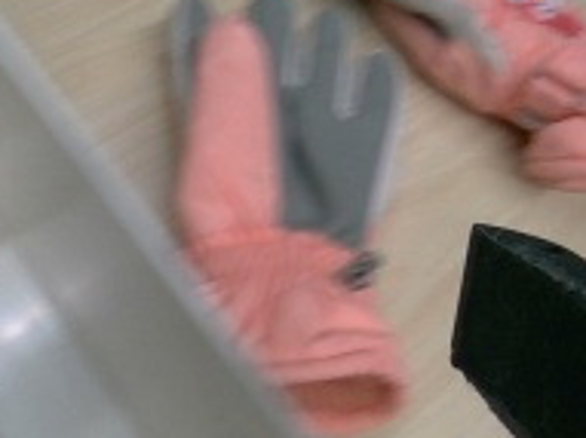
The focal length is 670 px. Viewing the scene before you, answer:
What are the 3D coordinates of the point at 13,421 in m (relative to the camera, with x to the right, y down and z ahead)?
(-0.107, 0.079, 0.242)

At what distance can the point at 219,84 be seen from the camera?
0.278 m

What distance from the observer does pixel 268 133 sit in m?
0.281

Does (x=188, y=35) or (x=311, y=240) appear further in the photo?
(x=188, y=35)

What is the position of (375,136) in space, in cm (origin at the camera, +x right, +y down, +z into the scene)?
(3.6, -3.8, 32.1)

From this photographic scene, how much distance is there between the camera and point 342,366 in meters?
0.238

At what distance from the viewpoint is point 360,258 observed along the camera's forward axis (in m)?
0.274

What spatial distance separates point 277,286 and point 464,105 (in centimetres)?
18.0

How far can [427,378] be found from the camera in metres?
0.300

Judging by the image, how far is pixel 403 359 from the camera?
0.301m

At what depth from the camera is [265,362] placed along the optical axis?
0.238 m

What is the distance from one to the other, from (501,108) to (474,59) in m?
0.029

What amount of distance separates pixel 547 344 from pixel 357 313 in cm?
16.5

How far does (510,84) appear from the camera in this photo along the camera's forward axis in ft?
1.156

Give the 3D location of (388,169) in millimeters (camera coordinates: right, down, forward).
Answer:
(41, -22, 317)

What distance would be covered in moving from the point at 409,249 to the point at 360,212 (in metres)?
0.047

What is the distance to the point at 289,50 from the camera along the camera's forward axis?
329 mm

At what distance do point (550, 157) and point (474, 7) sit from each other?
0.081 m

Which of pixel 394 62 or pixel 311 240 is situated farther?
pixel 394 62

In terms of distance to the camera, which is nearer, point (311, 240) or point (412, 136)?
point (311, 240)

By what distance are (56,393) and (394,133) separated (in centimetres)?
19.3

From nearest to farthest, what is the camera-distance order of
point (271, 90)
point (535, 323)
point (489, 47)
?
point (535, 323)
point (271, 90)
point (489, 47)

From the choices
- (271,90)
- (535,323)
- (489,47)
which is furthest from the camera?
(489,47)
